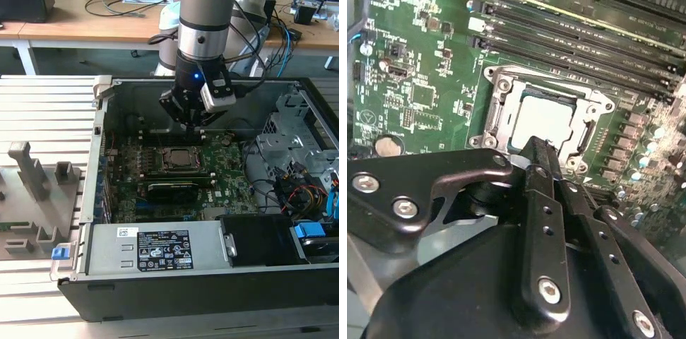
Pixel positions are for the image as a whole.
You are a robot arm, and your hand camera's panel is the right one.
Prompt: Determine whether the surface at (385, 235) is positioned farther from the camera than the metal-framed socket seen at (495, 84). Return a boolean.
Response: False

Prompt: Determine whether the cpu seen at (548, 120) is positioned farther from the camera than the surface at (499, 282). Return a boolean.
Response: True

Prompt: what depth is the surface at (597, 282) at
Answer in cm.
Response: It's roughly 7.8 cm from the lens.

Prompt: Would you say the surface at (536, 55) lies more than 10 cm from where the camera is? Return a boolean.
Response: True

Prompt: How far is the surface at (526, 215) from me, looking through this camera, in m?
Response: Maybe 0.088 m.

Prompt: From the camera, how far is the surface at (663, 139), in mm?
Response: 232 mm, roughly.

